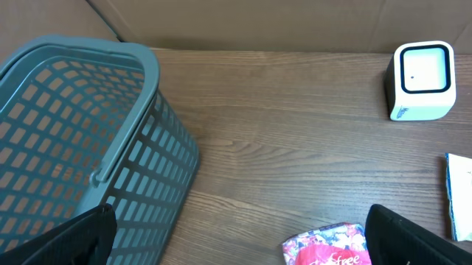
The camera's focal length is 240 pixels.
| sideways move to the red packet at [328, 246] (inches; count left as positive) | -5.5 |
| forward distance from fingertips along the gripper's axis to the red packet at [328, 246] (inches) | 7.0 |
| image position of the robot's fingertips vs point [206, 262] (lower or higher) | higher |
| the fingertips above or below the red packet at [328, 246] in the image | above |
